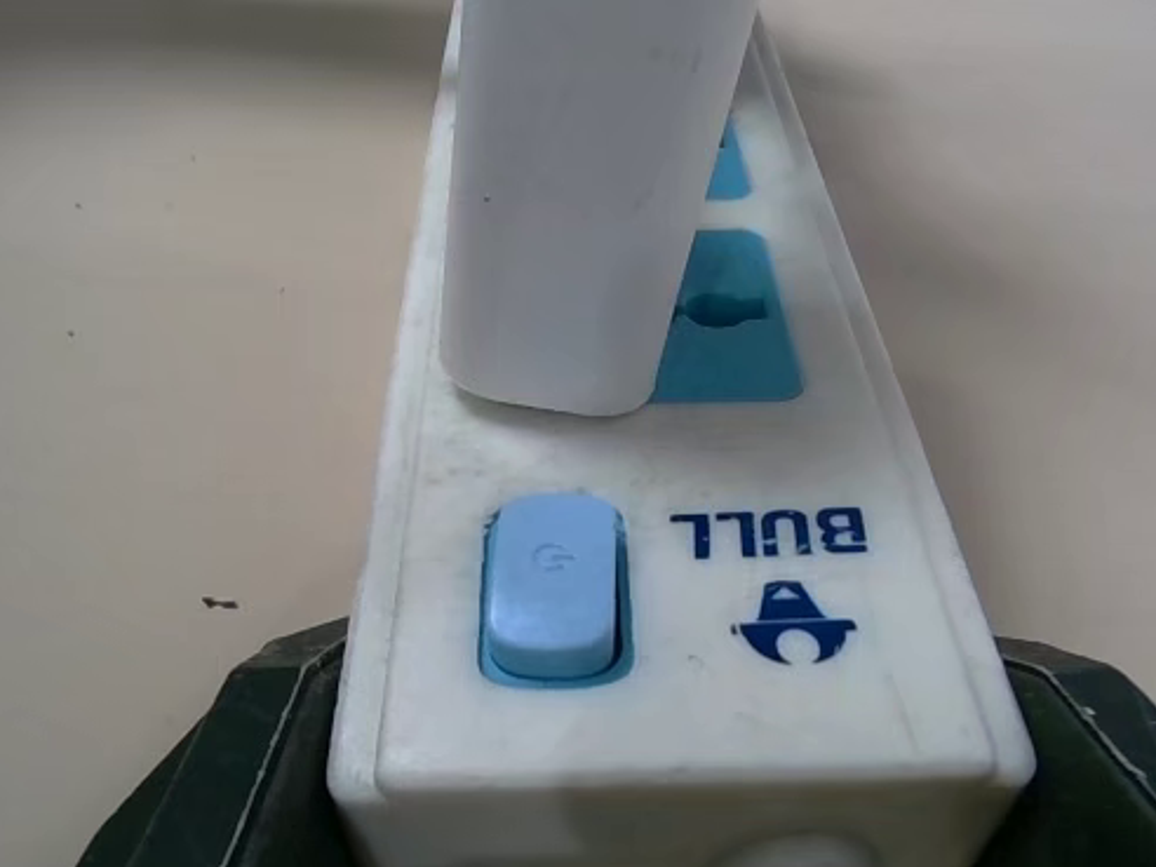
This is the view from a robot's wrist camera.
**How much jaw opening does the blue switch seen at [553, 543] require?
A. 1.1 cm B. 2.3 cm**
A

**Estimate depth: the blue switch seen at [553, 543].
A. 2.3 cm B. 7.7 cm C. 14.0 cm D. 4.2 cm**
B

